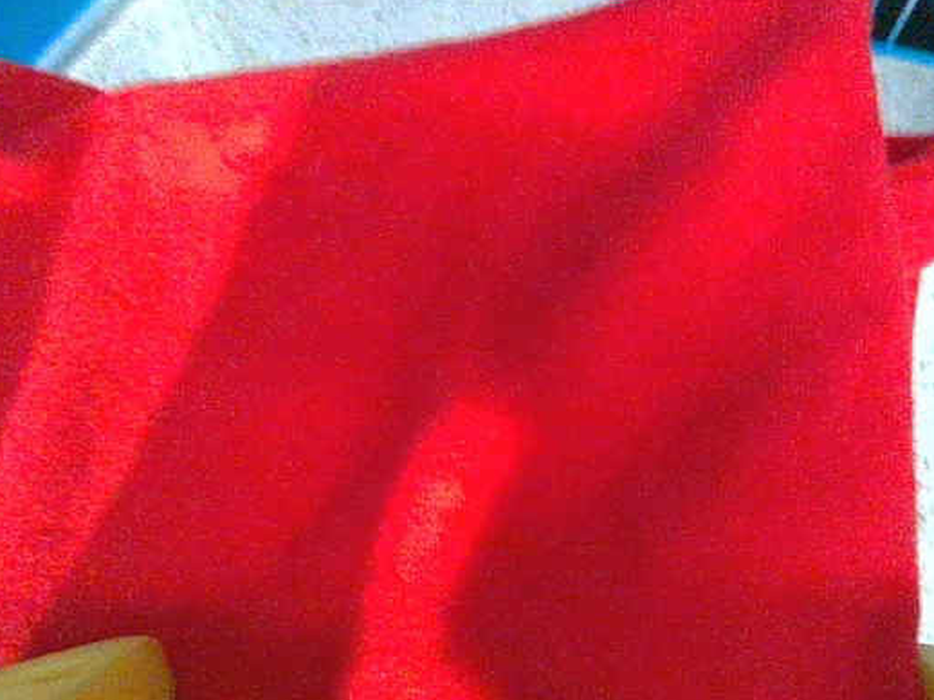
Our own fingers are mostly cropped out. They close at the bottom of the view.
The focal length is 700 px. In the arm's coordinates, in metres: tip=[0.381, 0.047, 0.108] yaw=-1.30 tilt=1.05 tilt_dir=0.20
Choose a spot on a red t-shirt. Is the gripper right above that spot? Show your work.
Red t-shirt: at (473, 354)
Going straight down, the gripper lands at: (517, 682)
Offset right in the picture ≈ -0.008 m
Offset up in the picture ≈ 0.048 m
Picture right, in the arm's axes = (cos(yaw), sin(yaw)) = (cos(-1.30), sin(-1.30)) = (0.267, -0.964)
Picture up, in the arm's axes = (-sin(yaw), cos(yaw)) = (0.964, 0.267)
Move = offset right × picture right + offset up × picture up = -0.008 × (0.267, -0.964) + 0.048 × (0.964, 0.267) = (0.044, 0.021) m
Goal = tip + move = (0.381, 0.047) + (0.044, 0.021) = (0.425, 0.068) m
Length of the move = √(0.044² + 0.021²) = 0.049 m
Lined up (within 0.02 m)? 0.049 ≥ 0.02, so no
